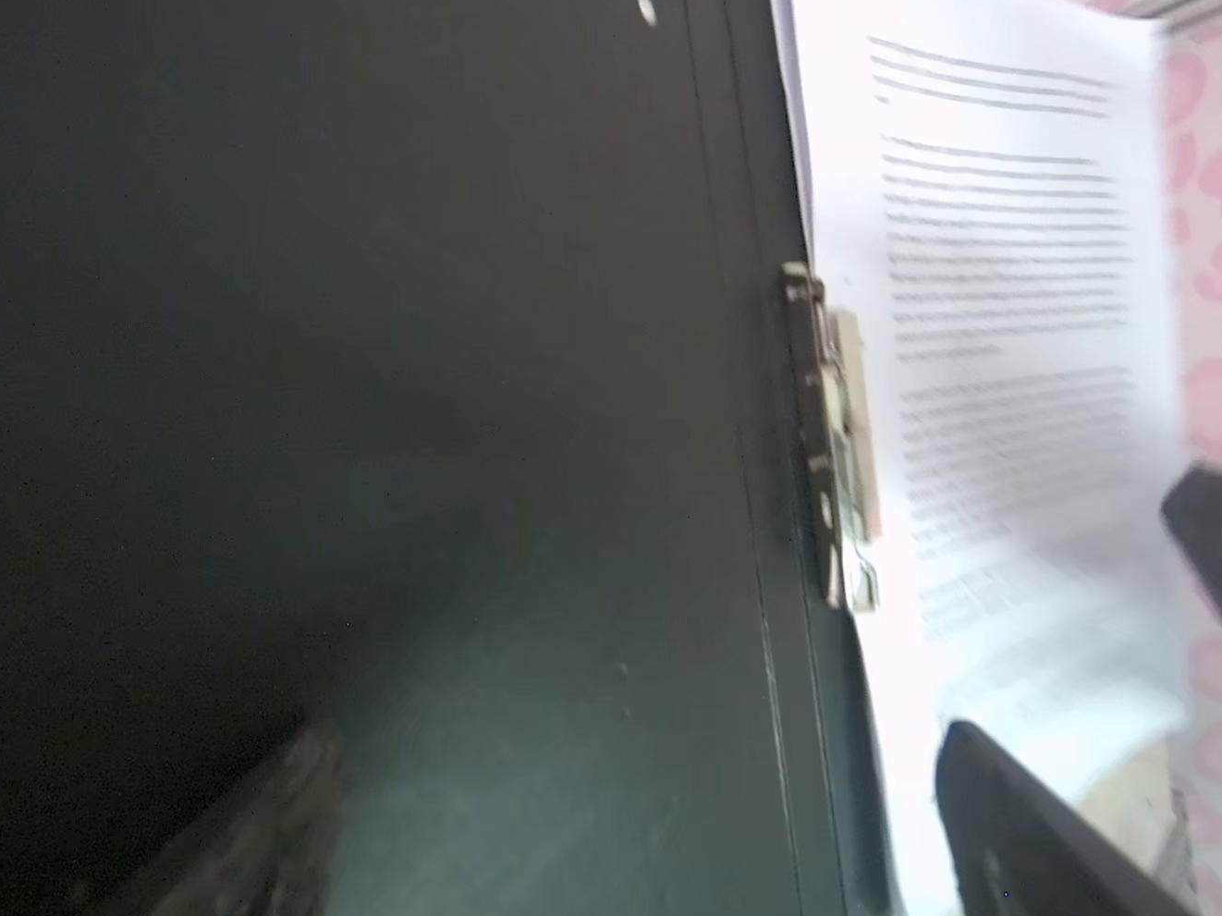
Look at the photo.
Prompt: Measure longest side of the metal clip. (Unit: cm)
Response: 10.2 centimetres.

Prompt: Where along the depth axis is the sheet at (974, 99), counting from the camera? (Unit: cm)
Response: 26.8 centimetres.

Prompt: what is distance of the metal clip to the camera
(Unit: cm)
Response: 19.3 centimetres.

